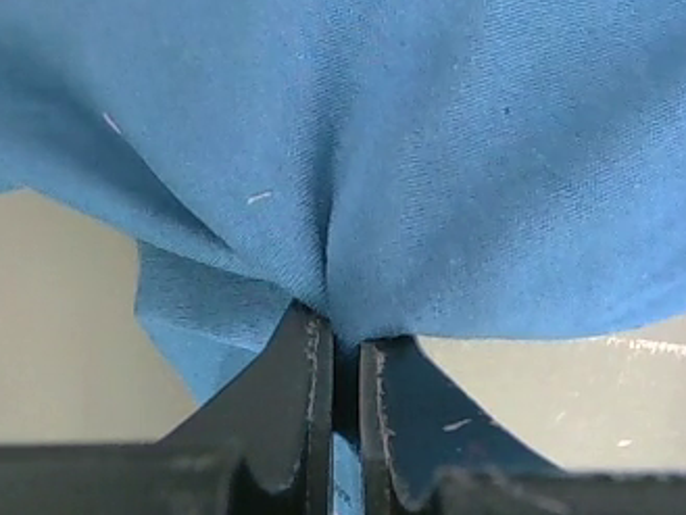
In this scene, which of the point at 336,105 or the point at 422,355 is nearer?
the point at 422,355

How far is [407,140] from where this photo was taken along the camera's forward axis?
0.143 m

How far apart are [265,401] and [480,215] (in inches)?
2.48

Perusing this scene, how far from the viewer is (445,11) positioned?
0.497 feet

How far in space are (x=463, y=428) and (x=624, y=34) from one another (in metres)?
0.106

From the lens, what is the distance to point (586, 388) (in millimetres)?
302

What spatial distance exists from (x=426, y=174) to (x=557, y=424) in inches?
7.69

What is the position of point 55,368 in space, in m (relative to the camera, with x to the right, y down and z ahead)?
(-0.108, 0.041, 0.308)

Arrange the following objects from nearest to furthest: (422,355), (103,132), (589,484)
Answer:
(589,484) → (422,355) → (103,132)

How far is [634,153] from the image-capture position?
151 mm

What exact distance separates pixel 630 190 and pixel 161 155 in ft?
0.290

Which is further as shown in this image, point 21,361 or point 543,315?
point 21,361

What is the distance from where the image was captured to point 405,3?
0.499 feet

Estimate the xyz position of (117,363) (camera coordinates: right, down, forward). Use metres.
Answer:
(-0.084, 0.039, 0.306)

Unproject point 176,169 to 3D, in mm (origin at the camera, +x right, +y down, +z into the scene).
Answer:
(-31, -16, 149)

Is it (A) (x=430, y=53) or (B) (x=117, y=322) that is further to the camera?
(B) (x=117, y=322)

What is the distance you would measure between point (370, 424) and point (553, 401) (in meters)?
0.234

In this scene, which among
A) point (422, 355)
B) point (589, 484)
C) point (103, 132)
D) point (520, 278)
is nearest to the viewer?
point (589, 484)

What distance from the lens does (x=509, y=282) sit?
141 mm

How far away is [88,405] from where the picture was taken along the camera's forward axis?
31.3cm

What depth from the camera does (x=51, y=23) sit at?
17.8 centimetres

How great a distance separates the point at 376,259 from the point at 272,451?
62mm

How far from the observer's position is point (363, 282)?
13.3cm
